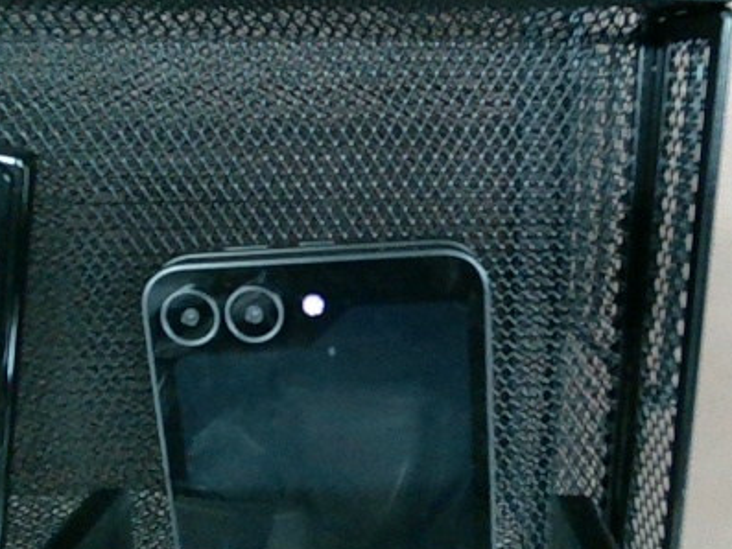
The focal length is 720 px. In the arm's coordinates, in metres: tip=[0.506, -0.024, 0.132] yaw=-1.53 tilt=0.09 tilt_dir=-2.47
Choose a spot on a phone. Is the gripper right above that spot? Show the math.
Phone: at (319, 369)
Spot straight below the gripper: (348, 424)
Error right in the image ≈ -0.007 m
Error up in the image ≈ 0.018 m
Image right, in the arm's axes = (cos(yaw), sin(yaw)) = (cos(-1.53), sin(-1.53)) = (0.041, -0.999)
Image up, in the arm's axes = (-sin(yaw), cos(yaw)) = (0.999, 0.041)
Move = error right × image right + error up × image up = -0.007 × (0.041, -0.999) + 0.018 × (0.999, 0.041) = (0.018, 0.008) m
Target = tip + move = (0.506, -0.024) + (0.018, 0.008) = (0.524, -0.016) m
Distance to move = √(0.018² + 0.008²) = 0.01970 m
Lined up (within 0.02 m)? 0.01970 < 0.02, so yes
